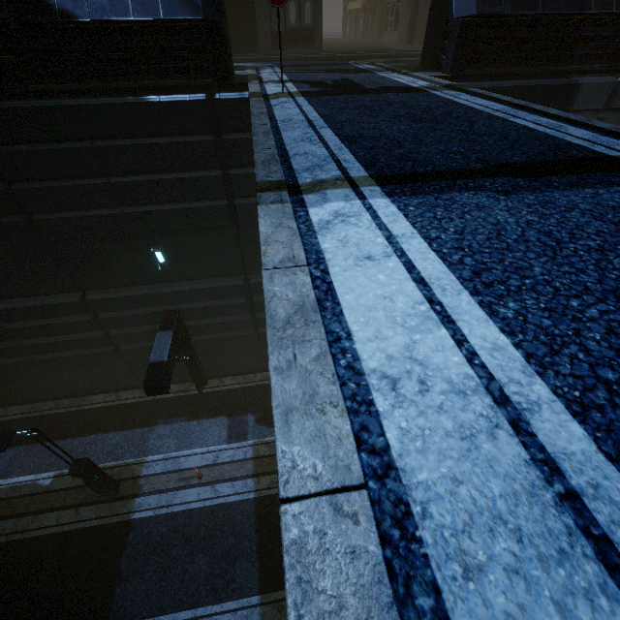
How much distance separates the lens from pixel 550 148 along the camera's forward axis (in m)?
3.62

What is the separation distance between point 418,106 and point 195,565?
14302mm

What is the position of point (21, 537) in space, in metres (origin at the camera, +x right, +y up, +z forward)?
(-10.20, -8.04, 10.98)

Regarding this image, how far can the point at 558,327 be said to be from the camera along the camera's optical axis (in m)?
1.51

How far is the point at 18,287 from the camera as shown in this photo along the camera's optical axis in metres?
10.9

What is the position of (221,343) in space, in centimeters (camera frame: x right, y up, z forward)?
(-403, -152, 1409)

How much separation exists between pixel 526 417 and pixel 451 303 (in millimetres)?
651

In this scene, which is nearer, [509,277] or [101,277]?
[509,277]

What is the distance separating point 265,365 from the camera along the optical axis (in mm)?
15977

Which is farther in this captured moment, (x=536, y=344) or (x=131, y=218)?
(x=131, y=218)

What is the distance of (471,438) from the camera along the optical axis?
1112 millimetres

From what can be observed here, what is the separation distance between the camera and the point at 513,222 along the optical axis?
230 centimetres

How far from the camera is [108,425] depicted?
46.0 ft

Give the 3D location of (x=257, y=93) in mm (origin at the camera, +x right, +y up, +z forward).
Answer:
(-1152, 4723, 6762)

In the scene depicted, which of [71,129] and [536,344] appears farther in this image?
[71,129]

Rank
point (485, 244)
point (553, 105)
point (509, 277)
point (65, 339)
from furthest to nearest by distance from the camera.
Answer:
point (65, 339) > point (553, 105) > point (485, 244) > point (509, 277)

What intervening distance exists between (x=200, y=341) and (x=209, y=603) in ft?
29.3

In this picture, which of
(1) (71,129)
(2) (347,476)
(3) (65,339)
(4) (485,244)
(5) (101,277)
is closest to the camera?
(2) (347,476)

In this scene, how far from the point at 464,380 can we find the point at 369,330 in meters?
0.47

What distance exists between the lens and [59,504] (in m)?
11.7

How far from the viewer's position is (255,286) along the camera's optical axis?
1224 cm

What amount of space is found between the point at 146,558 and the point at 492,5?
19.6m

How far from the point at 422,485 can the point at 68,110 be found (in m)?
10.8
